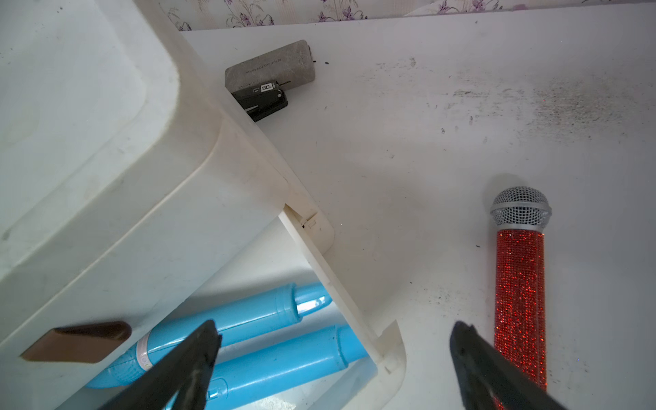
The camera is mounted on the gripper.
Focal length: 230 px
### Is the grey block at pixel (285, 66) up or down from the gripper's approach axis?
Up

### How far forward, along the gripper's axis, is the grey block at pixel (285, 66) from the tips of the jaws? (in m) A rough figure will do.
0.38 meters

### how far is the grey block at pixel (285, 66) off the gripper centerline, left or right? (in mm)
Left 79 millimeters

